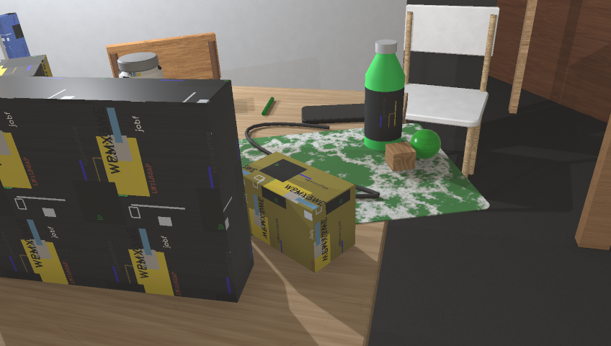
| closer to viewer the box at (300, 210) vs the ball at (426, 143) | the box |
| closer to viewer the phone at (333, 114) vs point (104, 184) | point (104, 184) |
| closer to viewer point (283, 151) vs point (359, 189) | point (359, 189) |
| closer to viewer point (248, 157) vs point (53, 246) | point (53, 246) |
| closer to viewer point (108, 137) vs point (389, 83) | point (108, 137) |
| the bottle at (384, 97) range from camera | 666 millimetres |
| distance from the bottle at (384, 97) to the box at (300, 210) | 284 millimetres |
